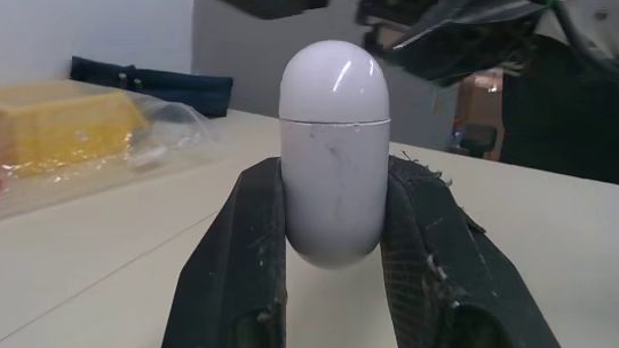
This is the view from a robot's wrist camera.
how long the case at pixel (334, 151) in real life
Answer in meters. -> Roughly 0.043 m at its longest.
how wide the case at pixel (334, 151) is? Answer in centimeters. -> Just about 2.0 cm.
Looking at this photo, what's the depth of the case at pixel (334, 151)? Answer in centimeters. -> About 8.0 cm from the camera.
